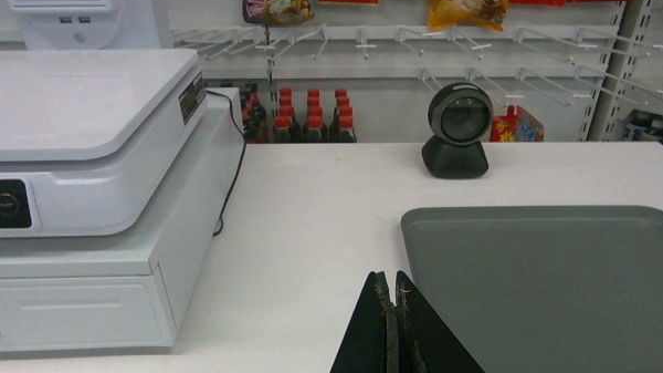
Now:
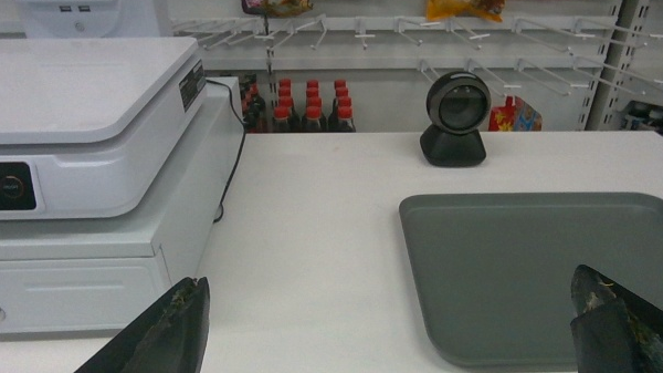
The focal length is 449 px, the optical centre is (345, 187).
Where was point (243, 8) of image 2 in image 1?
[244, 17]
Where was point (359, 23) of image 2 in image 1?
[360, 32]
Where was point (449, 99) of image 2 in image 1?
[451, 110]
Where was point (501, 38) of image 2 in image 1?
[502, 47]
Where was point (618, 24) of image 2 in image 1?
[619, 34]
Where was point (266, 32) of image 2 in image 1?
[267, 41]
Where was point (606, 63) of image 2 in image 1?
[607, 72]
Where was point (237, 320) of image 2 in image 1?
[236, 338]
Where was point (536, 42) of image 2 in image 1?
[537, 51]
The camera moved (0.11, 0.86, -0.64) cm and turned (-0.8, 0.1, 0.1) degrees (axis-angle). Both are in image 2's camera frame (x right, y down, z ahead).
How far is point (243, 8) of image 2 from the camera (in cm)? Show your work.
Match in image 1: (244, 17)
Lens distortion: small
Corrected for the turn = (244, 17) rotated by (0.8, -0.1, -0.1) degrees = (242, 10)
Parallax in y = 10 - 8 = 2 px, too small to triangulate
Depth ≈ 105.7 cm
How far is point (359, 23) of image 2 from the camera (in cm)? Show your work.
Match in image 1: (360, 32)
Lens distortion: small
Corrected for the turn = (360, 32) rotated by (0.8, -0.1, -0.1) degrees = (359, 25)
Parallax in y = 25 - 23 = 2 px, too small to triangulate
Depth ≈ 110.2 cm
